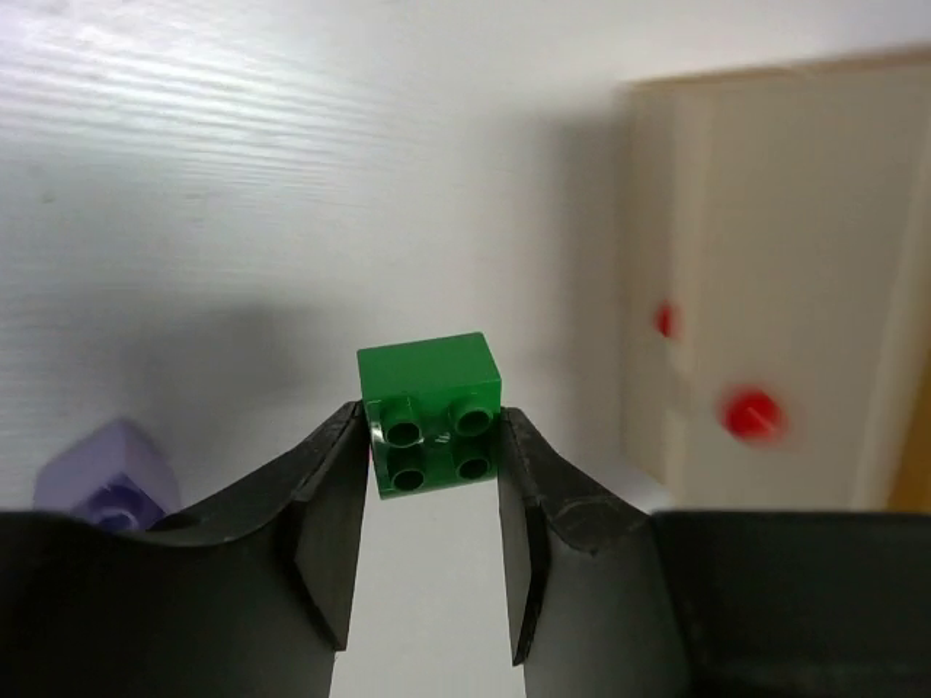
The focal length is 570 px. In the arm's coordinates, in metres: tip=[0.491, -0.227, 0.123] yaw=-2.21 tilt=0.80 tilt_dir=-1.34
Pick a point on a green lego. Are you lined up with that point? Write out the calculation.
Green lego: at (431, 393)
Going straight down, the gripper lands at: (434, 418)
Error right in the image: about -0.011 m
Error up in the image: about 0.015 m
Image right, in the arm's axes = (cos(yaw), sin(yaw)) = (cos(-2.21), sin(-2.21)) = (-0.597, -0.803)
Image up, in the arm's axes = (-sin(yaw), cos(yaw)) = (0.803, -0.597)
Move = error right * image right + error up * image up = -0.011 * (-0.597, -0.803) + 0.015 * (0.803, -0.597) = (0.019, 0.000) m
Goal = tip + move = (0.491, -0.227) + (0.019, 0.000) = (0.510, -0.227) m
Distance to move = sqrt(0.019^2 + 0.000^2) = 0.019 m
Lined up (within 0.02 m)? 0.019 < 0.02, so yes
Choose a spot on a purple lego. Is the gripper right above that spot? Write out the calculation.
Purple lego: at (111, 480)
Going straight down, the gripper lands at: (434, 418)
Error right in the image: about -0.076 m
Error up in the image: about -0.025 m
Image right, in the arm's axes = (cos(yaw), sin(yaw)) = (cos(-2.21), sin(-2.21)) = (-0.597, -0.803)
Image up, in the arm's axes = (-sin(yaw), cos(yaw)) = (0.803, -0.597)
Move = error right * image right + error up * image up = -0.076 * (-0.597, -0.803) + (-0.025) * (0.803, -0.597) = (0.025, 0.076) m
Goal = tip + move = (0.491, -0.227) + (0.025, 0.076) = (0.516, -0.151) m
Distance to move = sqrt(0.025^2 + 0.076^2) = 0.080 m
Lined up (within 0.02 m)? 0.080 >= 0.02, so no
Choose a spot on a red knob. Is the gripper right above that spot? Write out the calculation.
Red knob: at (754, 418)
Going straight down, the gripper lands at: (434, 418)
Error right in the image: about 0.117 m
Error up in the image: about -0.020 m
Image right, in the arm's axes = (cos(yaw), sin(yaw)) = (cos(-2.21), sin(-2.21)) = (-0.597, -0.803)
Image up, in the arm's axes = (-sin(yaw), cos(yaw)) = (0.803, -0.597)
Move = error right * image right + error up * image up = 0.117 * (-0.597, -0.803) + (-0.020) * (0.803, -0.597) = (-0.086, -0.082) m
Goal = tip + move = (0.491, -0.227) + (-0.086, -0.082) = (0.405, -0.309) m
Distance to move = sqrt((-0.086)^2 + (-0.082)^2) = 0.119 m
Lined up (within 0.02 m)? 0.119 >= 0.02, so no
